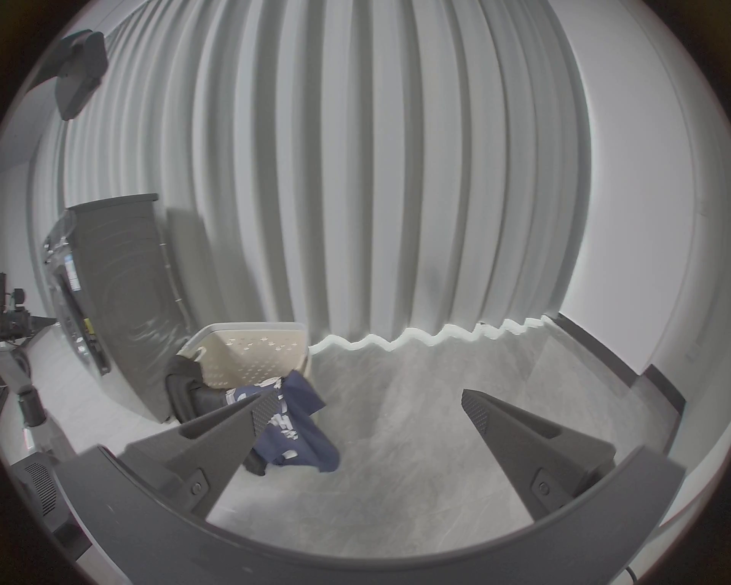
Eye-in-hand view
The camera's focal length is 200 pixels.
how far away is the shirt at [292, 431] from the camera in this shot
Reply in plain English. I'd say 13.5 inches.
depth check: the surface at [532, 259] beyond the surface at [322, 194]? yes
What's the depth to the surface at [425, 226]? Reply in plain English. Depth: 32.9 inches.
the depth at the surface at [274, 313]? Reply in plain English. I'd estimate 35.0 inches.
